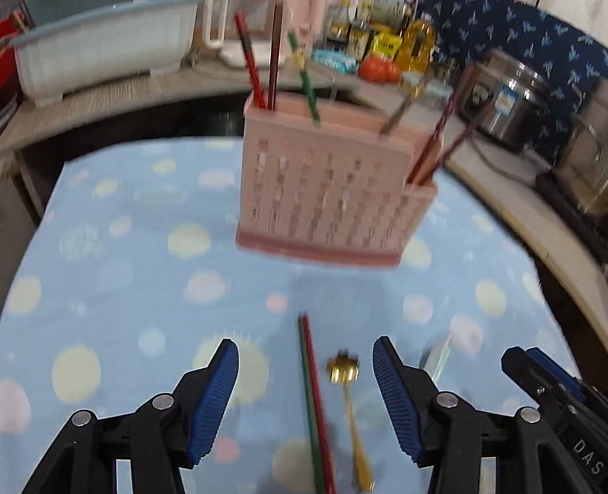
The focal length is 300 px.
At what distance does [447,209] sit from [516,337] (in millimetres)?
230

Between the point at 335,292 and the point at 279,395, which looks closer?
the point at 279,395

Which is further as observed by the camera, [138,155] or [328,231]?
[138,155]

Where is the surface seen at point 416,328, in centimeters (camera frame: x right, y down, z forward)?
(11.2, 8.1, 27.5)

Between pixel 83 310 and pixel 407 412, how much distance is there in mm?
274

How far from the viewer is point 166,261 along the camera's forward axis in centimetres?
27.4

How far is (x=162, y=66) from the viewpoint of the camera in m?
0.493

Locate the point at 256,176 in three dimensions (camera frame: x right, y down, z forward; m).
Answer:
(-0.040, -0.060, 0.248)

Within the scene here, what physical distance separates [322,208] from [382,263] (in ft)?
0.344

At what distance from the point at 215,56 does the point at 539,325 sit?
0.835 m

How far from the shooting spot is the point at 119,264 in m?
0.259

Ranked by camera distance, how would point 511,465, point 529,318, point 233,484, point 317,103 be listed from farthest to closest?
point 529,318 → point 317,103 → point 233,484 → point 511,465

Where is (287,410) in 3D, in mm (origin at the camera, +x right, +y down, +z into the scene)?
(-13, 124, 202)

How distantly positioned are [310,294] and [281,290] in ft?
0.090

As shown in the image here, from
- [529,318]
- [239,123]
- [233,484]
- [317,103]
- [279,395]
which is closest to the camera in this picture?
[233,484]

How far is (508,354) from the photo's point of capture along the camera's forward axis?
0.143 meters

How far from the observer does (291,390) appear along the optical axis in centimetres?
21.4

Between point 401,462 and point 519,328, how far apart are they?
0.779 ft

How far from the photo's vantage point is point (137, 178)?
0.354m

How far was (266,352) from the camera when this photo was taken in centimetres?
23.3

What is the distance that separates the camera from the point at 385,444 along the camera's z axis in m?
0.192

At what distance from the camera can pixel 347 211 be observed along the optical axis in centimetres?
26.7

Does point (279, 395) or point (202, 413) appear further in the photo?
point (279, 395)
